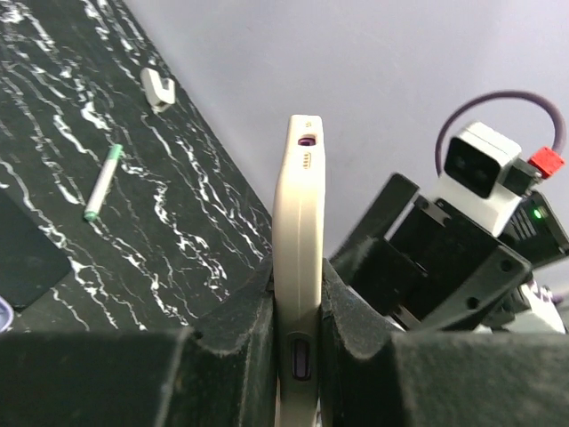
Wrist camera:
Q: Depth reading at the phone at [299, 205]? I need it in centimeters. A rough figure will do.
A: 9 centimetres.
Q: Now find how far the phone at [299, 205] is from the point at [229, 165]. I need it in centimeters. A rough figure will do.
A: 65 centimetres.
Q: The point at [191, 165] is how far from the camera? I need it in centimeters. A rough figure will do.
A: 63 centimetres.
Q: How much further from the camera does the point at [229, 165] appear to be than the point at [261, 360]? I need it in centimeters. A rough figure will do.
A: 66 centimetres.
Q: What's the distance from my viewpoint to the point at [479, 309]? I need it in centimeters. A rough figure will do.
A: 23 centimetres.
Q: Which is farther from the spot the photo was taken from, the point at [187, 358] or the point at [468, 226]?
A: The point at [468, 226].
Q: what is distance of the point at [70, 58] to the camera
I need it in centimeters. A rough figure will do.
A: 52 centimetres.
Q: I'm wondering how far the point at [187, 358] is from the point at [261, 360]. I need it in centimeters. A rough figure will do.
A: 4 centimetres.
